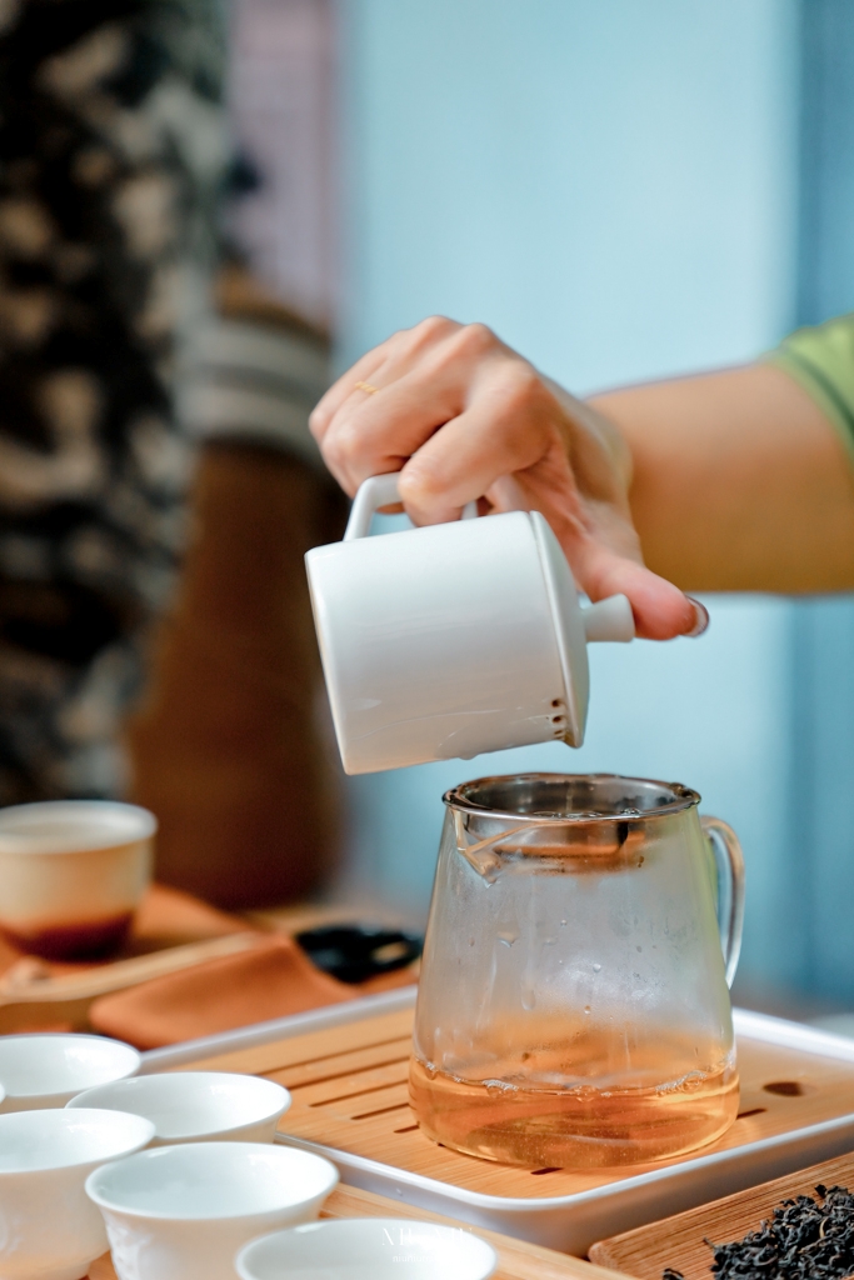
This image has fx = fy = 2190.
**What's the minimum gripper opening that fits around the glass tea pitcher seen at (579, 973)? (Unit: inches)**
About 3.6 inches across.

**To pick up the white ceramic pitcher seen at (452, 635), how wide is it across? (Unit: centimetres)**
Roughly 7.6 centimetres.

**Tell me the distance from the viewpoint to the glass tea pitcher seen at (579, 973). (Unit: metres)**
Roughly 0.665 metres from the viewpoint.

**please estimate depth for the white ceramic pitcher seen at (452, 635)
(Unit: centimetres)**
It's about 65.4 centimetres away.

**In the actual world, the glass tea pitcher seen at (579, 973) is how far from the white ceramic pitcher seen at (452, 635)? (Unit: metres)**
The distance is about 0.110 metres.

